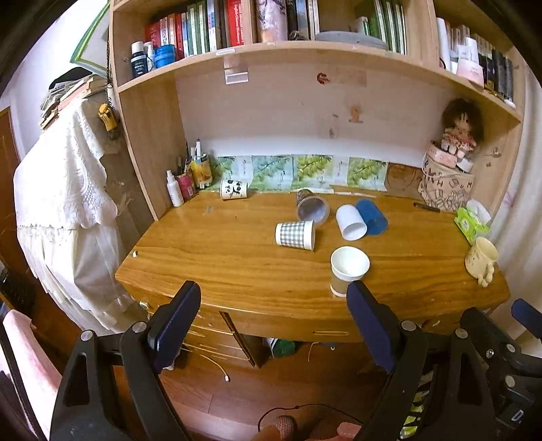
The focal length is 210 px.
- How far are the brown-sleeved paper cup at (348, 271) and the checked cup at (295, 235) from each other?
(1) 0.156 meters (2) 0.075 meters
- (1)
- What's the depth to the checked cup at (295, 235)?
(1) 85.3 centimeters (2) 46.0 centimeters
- (2)
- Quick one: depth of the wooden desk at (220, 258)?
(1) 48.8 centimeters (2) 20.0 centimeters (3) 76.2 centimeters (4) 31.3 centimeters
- (1)
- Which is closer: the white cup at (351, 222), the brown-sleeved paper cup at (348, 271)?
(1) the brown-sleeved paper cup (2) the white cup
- (1)
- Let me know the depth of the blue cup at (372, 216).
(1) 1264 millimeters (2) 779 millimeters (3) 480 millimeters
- (3)
